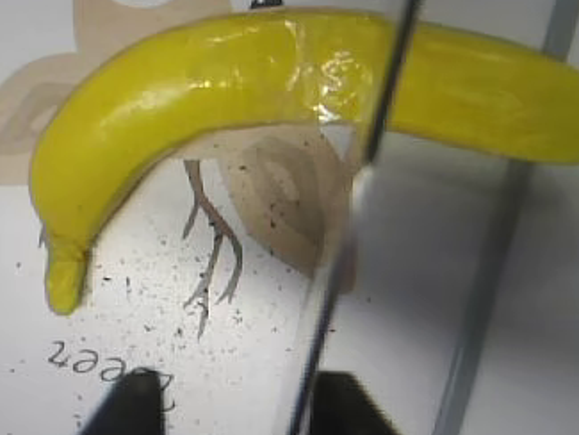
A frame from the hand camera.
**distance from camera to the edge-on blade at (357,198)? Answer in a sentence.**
The edge-on blade at (357,198) sits 0.284 m from the camera.

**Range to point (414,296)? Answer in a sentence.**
Judging by eye, point (414,296) is 0.286 m from the camera.

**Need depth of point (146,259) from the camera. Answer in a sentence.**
Relative to the camera, point (146,259) sits at a depth of 0.287 m.

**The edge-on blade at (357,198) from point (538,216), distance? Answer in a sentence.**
Point (538,216) lies at a distance from the edge-on blade at (357,198) of about 0.058 m.

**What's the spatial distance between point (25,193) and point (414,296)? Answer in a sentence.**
As the crow flies, point (25,193) to point (414,296) is 0.132 m.

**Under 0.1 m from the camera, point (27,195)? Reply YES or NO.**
NO

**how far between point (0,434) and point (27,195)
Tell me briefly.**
Straight-line distance, point (0,434) to point (27,195): 0.083 m.

